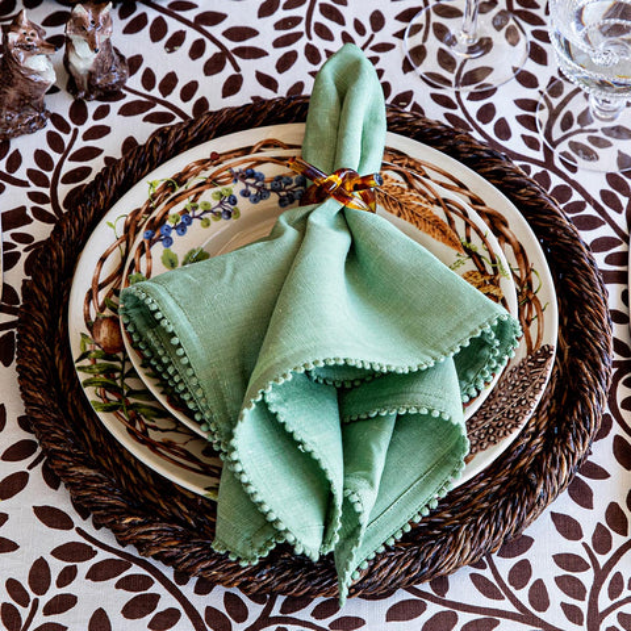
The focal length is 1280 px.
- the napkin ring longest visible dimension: 5.6cm
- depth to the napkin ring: 76.7cm
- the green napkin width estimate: 20.4cm
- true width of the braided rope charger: 34.1cm
